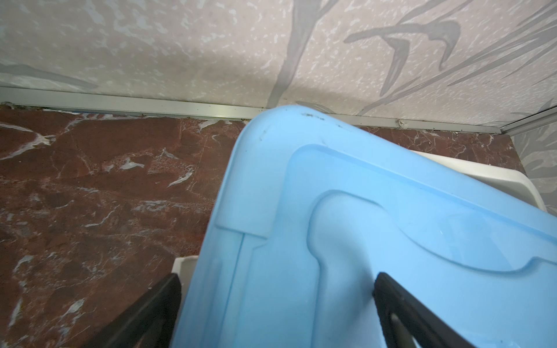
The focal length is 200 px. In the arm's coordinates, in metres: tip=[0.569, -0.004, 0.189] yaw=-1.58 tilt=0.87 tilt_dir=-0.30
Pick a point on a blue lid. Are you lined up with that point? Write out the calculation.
Blue lid: pixel (335, 208)
Where the gripper would land if lowered straight down: (276, 286)
Error right in the image ≈ 0.026 m
Error up in the image ≈ 0.033 m
Image right, in the arm's axes = (cos(yaw), sin(yaw)) = (cos(-1.58), sin(-1.58)) = (-0.009, -1.000)
Image up, in the arm's axes = (-sin(yaw), cos(yaw)) = (1.000, -0.009)
Move = error right · image right + error up · image up = 0.026 · (-0.009, -1.000) + 0.033 · (1.000, -0.009) = (0.033, -0.026) m
Target = tip + move = (0.569, -0.004) + (0.033, -0.026) = (0.602, -0.030) m
Distance to move = √(0.033² + (-0.026)²) = 0.042 m
Lined up (within 0.02 m)? 0.042 ≥ 0.02, so no
